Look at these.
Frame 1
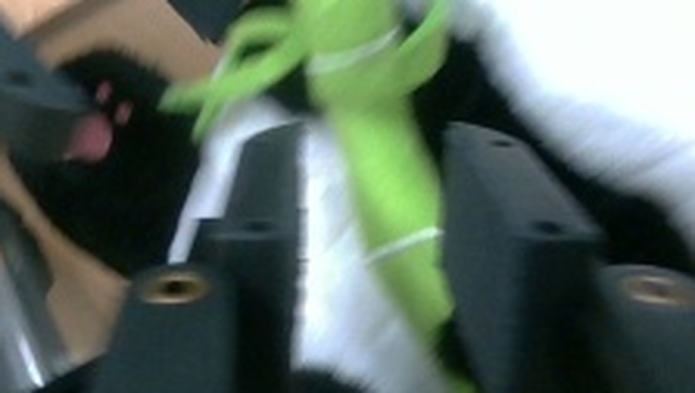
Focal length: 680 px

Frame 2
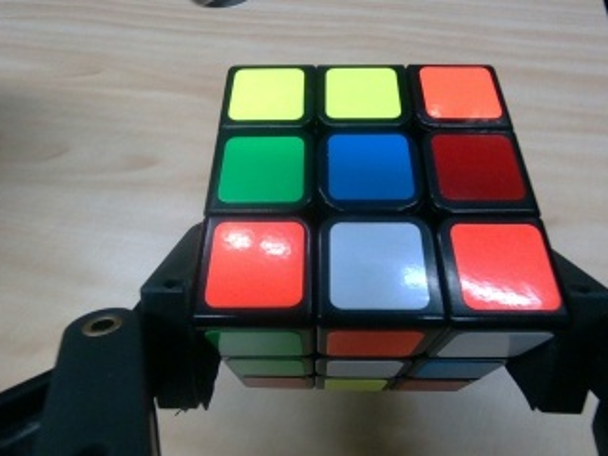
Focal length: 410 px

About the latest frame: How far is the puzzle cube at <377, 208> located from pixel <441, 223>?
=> 1.0cm.
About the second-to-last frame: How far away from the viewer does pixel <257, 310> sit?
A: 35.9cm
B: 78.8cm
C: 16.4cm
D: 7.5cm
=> D: 7.5cm
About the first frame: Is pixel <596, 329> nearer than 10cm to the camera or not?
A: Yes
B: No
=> A: Yes
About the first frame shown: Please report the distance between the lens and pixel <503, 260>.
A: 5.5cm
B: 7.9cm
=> B: 7.9cm
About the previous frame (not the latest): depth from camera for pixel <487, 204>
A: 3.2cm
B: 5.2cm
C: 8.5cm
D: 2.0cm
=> C: 8.5cm
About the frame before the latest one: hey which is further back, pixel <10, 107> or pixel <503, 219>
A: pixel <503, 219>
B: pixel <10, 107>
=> B: pixel <10, 107>
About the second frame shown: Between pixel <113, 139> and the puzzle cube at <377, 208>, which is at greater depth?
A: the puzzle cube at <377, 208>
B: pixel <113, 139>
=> B: pixel <113, 139>
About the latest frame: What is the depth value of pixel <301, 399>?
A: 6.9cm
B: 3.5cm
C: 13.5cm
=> C: 13.5cm
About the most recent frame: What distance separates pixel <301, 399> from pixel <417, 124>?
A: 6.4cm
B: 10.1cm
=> B: 10.1cm
